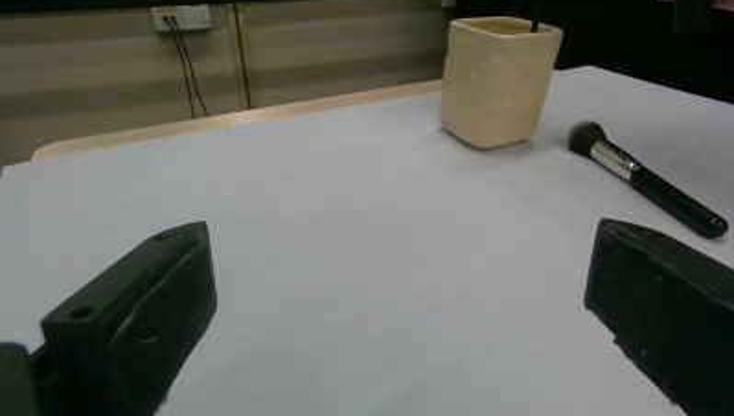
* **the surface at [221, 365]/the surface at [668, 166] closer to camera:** surface at [221, 365]
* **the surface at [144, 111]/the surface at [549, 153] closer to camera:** surface at [549, 153]
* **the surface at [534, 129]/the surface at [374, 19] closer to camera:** surface at [534, 129]
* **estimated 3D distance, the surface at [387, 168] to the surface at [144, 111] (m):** 1.292
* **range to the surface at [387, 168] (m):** 0.363
